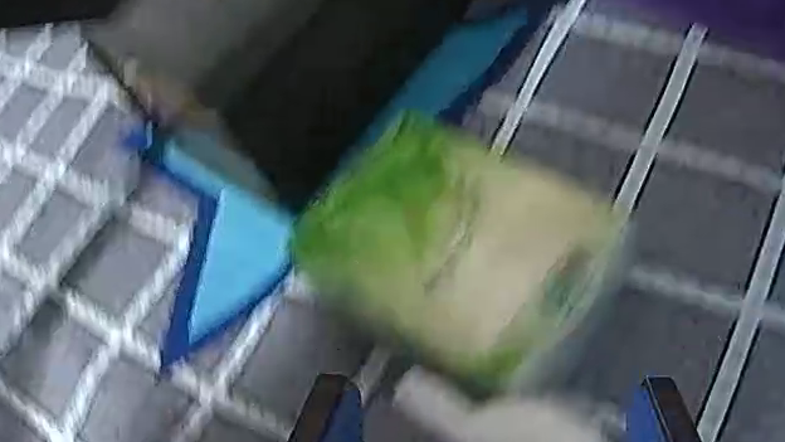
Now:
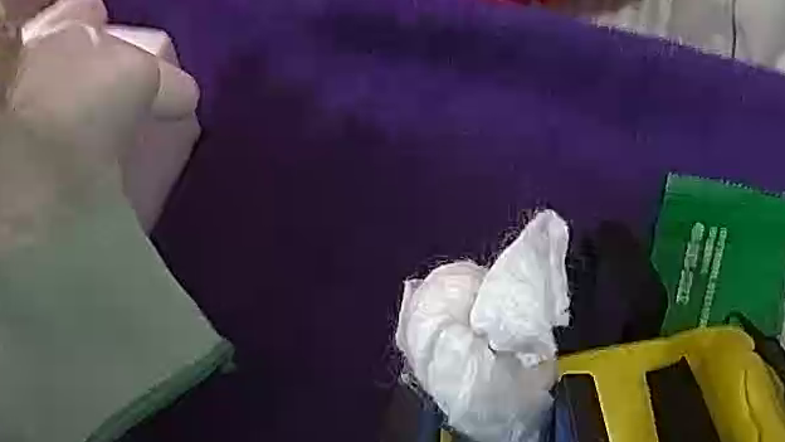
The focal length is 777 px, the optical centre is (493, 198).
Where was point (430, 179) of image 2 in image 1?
out of view
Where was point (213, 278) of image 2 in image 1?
out of view
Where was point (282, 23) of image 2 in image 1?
out of view
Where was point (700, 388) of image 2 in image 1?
out of view
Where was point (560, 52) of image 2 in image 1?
out of view
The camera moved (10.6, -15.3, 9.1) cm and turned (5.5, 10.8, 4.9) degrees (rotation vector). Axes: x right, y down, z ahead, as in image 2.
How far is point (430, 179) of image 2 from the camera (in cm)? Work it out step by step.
In image 1: out of view, so can't triangulate
Depth ≈ 24.8 cm
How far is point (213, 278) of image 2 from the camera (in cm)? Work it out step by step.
In image 1: out of view, so can't triangulate
Depth ≈ 23.3 cm
